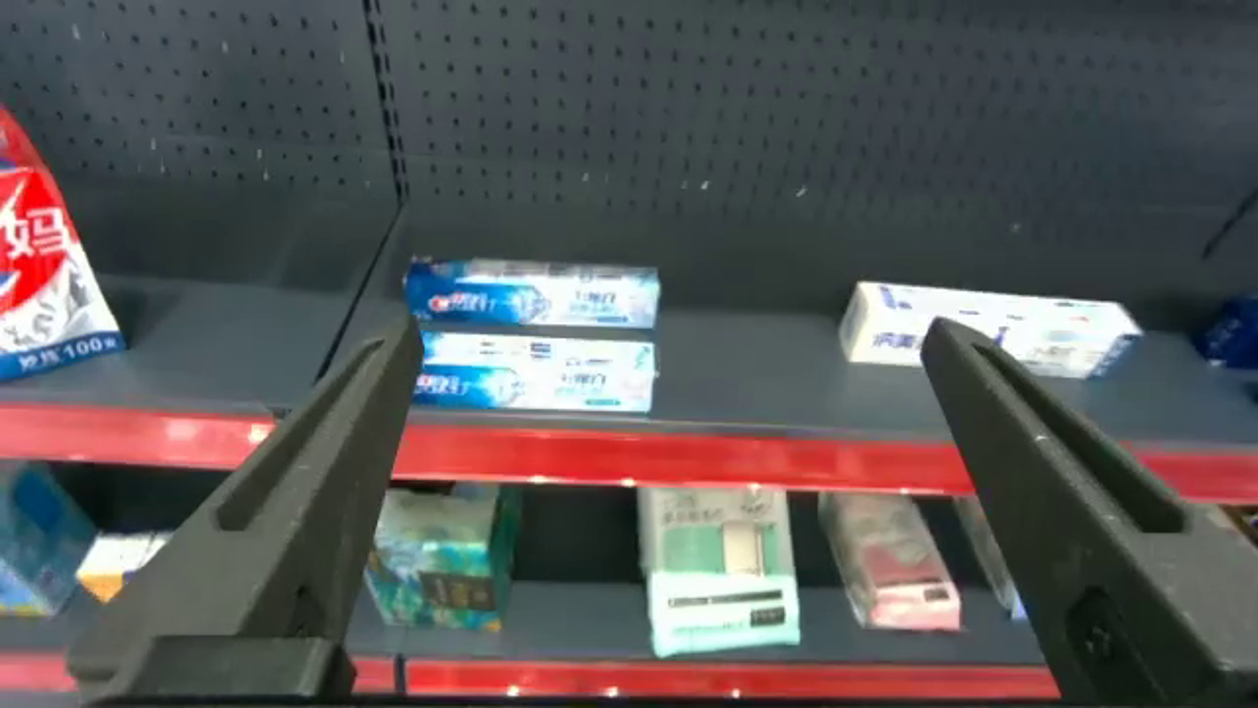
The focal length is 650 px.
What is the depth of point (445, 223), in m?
0.62
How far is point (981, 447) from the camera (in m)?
0.11
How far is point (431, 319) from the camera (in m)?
0.51
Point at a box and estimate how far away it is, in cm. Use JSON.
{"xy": [1068, 337], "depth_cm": 48.6}
